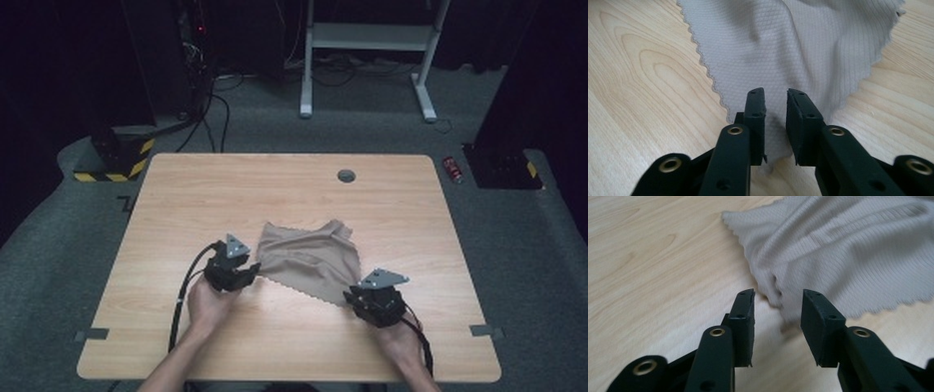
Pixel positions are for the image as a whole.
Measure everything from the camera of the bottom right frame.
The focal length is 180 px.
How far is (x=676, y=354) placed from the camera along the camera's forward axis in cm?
12.3

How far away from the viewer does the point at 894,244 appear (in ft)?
0.496

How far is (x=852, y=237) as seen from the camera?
14.6 centimetres

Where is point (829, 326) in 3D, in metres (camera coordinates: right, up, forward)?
(0.028, -0.013, 0.073)

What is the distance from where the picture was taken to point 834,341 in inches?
2.94

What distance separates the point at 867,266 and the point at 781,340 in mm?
97

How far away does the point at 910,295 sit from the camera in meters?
0.136

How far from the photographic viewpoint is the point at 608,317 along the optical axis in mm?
138

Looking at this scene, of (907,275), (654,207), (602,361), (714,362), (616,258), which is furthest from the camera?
(654,207)

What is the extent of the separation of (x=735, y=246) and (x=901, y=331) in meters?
0.149

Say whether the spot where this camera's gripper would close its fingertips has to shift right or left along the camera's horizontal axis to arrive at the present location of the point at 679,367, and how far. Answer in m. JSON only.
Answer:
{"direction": "left", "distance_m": 0.039}

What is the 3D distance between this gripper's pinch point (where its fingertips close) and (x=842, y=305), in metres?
0.047

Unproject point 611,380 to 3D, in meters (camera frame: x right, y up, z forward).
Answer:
(-0.100, -0.057, 0.117)

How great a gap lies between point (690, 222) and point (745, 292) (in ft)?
0.419

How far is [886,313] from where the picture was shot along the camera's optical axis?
0.131 meters

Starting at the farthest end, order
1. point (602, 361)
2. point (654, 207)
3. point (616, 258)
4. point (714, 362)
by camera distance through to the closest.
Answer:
point (654, 207) > point (616, 258) > point (602, 361) > point (714, 362)

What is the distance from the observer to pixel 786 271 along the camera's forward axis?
136 mm

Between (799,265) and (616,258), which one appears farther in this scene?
(616,258)

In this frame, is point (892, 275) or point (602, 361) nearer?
point (602, 361)

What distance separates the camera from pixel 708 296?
0.143m

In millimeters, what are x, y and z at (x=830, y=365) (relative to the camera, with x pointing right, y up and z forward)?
(31, -31, 78)

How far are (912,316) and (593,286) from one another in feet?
0.845

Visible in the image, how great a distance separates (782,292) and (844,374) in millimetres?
68

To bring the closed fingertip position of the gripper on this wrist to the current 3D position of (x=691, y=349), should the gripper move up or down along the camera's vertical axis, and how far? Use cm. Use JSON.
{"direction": "down", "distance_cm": 3.1}

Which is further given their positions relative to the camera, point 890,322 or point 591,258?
point 591,258

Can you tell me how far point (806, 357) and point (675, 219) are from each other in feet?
0.604

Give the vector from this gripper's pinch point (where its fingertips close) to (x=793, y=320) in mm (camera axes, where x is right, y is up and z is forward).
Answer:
(14, -11, 14)
